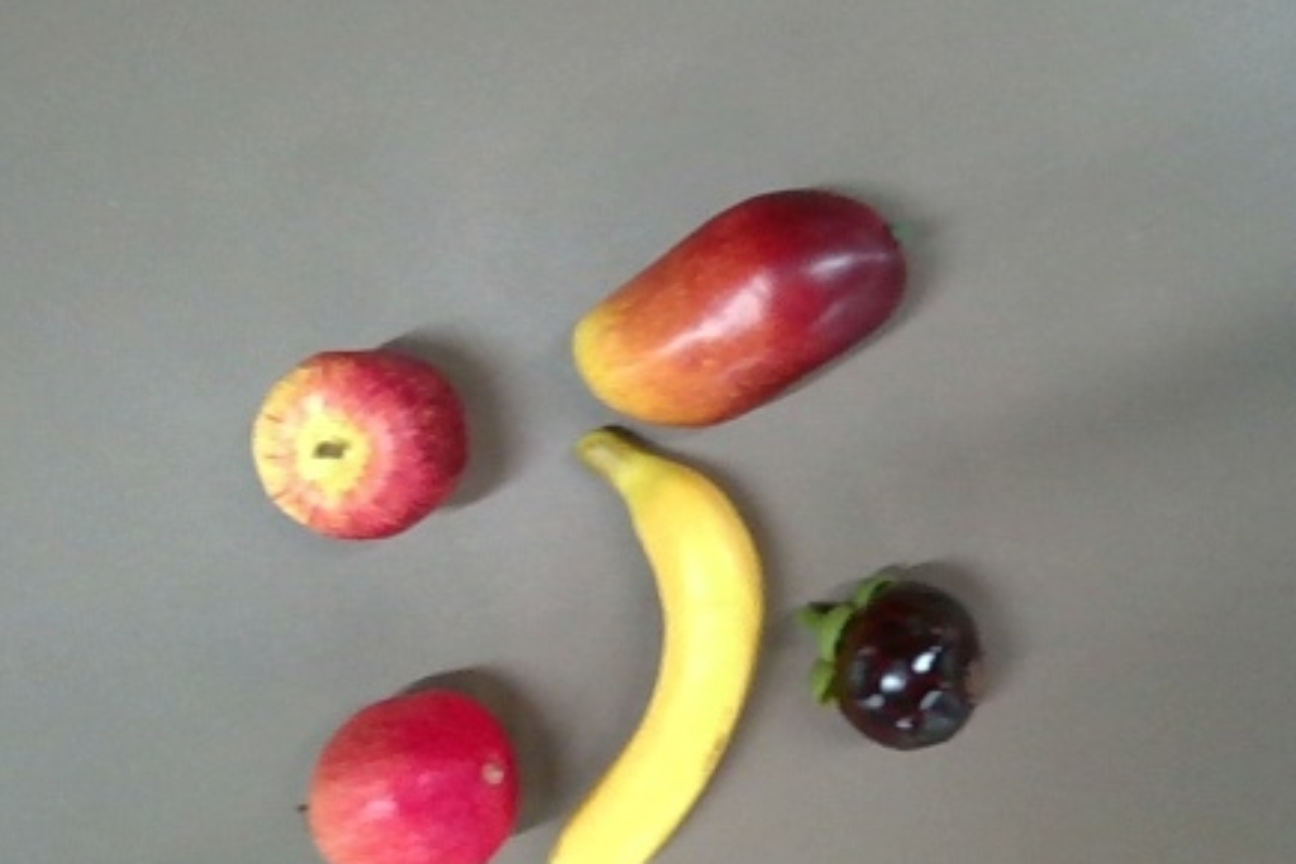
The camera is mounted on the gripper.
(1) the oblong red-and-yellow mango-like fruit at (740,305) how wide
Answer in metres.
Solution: The oblong red-and-yellow mango-like fruit at (740,305) is approximately 0.062 m in width.
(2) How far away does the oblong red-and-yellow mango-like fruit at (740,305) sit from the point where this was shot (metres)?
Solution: In this image, the depth of the oblong red-and-yellow mango-like fruit at (740,305) is roughly 0.388 m.
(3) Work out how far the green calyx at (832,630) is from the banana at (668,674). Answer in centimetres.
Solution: Straight-line distance, the green calyx at (832,630) to the banana at (668,674): 6.5 cm.
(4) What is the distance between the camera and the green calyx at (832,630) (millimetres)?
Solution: In this image, the depth of the green calyx at (832,630) is roughly 432 mm.
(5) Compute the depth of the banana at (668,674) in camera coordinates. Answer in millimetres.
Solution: The distance from the camera to the banana at (668,674) is 440 mm.
